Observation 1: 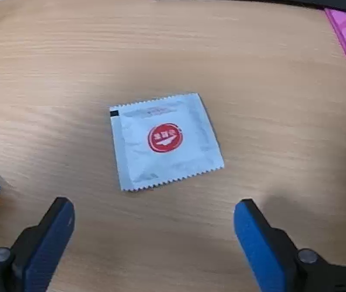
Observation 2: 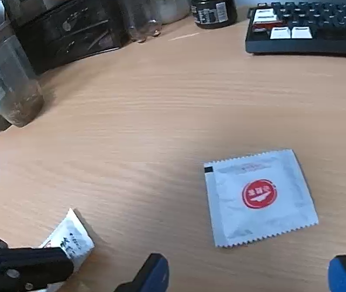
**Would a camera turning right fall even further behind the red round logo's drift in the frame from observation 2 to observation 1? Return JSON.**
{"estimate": "yes"}

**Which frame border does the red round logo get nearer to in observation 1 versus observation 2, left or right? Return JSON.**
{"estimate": "left"}

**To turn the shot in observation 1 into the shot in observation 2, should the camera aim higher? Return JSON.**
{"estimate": "yes"}

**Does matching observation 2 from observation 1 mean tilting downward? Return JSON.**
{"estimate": "no"}

